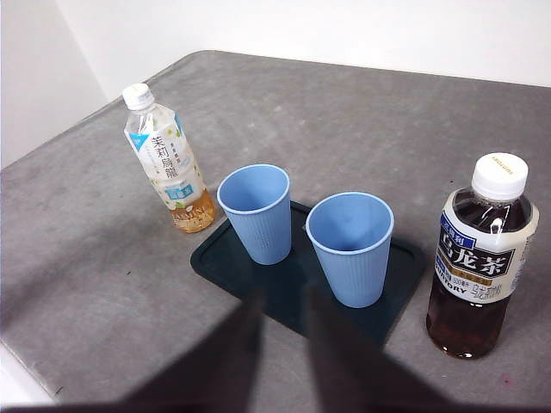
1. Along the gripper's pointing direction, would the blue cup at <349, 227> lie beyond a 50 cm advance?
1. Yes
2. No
2
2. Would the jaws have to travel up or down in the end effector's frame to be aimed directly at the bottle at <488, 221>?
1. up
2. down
2
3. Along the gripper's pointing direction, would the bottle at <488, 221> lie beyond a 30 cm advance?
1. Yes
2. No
2
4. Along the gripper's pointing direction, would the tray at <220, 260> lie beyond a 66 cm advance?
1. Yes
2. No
2
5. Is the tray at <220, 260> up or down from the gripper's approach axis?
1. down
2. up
1
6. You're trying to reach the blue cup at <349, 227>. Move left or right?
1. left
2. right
2
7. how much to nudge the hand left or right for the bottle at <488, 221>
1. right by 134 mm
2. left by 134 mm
1
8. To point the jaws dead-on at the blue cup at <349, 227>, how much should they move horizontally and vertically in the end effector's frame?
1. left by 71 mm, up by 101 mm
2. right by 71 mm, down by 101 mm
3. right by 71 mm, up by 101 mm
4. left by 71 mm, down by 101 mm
2
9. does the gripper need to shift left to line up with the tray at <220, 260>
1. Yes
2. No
1
